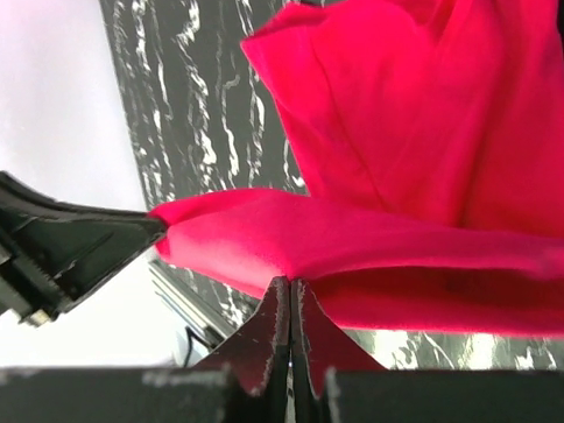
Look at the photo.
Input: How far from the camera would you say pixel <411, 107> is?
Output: 29.5 centimetres
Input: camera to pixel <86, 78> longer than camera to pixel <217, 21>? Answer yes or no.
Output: yes
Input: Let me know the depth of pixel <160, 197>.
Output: 73.1 centimetres
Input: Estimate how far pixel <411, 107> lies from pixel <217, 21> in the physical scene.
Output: 23.8 centimetres
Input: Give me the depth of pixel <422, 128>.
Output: 29.3 centimetres
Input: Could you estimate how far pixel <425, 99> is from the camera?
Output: 28.4 centimetres
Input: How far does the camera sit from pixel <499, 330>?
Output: 26.0 centimetres
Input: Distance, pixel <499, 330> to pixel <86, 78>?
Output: 66.9 centimetres
